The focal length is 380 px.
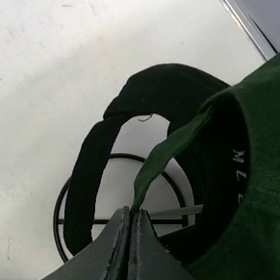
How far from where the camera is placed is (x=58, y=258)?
1.182 feet

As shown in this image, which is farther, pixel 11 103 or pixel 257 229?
pixel 11 103

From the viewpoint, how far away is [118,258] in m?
0.091

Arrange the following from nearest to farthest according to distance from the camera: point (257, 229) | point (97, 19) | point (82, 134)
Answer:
1. point (257, 229)
2. point (82, 134)
3. point (97, 19)

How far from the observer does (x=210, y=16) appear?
1.590 feet

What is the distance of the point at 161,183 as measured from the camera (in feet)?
1.347

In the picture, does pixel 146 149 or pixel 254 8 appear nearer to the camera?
pixel 146 149

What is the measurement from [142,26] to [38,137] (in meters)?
0.178

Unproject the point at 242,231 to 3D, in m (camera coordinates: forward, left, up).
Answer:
(0.142, -0.039, -0.035)

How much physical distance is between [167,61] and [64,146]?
159mm

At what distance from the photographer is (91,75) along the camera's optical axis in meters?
0.412

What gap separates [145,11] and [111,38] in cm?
5.9

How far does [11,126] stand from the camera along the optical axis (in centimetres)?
37.2

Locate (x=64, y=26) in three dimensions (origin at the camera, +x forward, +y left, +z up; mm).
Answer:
(413, 80, 119)

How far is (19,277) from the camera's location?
344 millimetres

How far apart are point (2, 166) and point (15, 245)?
7.6cm

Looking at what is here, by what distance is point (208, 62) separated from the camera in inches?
18.48

